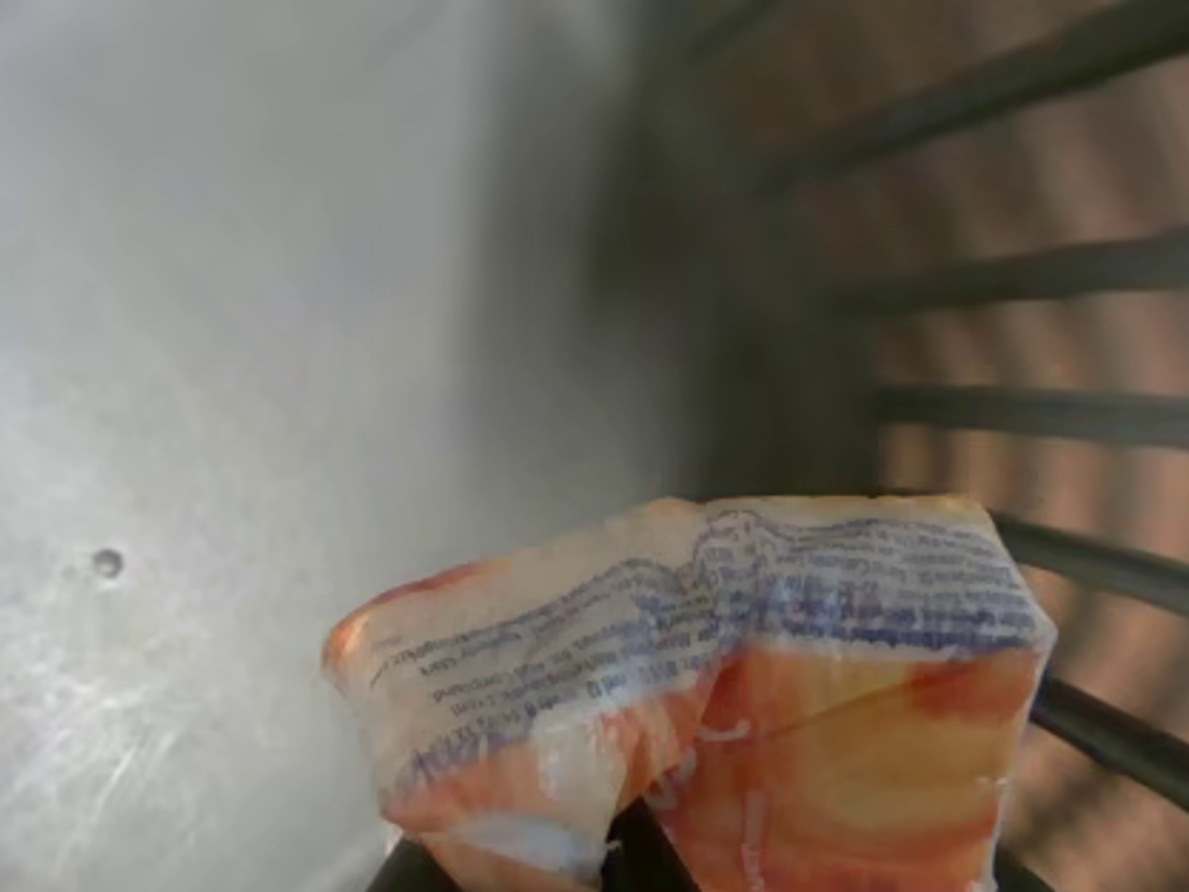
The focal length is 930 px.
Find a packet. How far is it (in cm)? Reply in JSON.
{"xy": [757, 659], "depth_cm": 7.6}
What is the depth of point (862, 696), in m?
0.080
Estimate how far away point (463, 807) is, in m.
0.068
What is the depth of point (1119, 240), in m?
0.152
